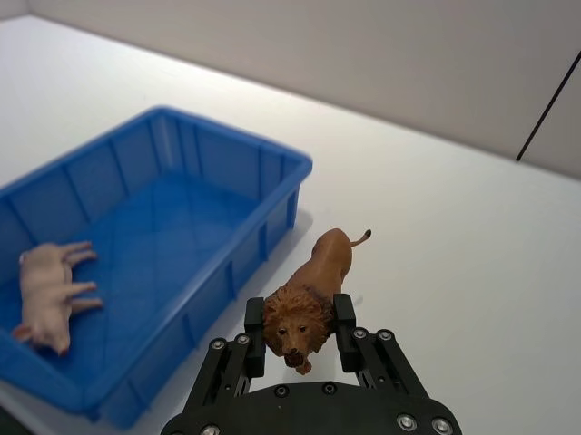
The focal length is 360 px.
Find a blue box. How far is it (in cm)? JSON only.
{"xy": [245, 140], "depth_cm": 33.3}
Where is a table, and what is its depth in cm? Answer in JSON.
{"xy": [473, 235], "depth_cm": 35.6}
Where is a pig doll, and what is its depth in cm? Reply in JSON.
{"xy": [49, 289], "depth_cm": 24.3}
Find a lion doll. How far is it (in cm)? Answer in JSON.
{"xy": [320, 270], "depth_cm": 18.0}
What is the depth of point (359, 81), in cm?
51.0
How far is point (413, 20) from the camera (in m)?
0.433
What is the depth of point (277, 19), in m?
0.512
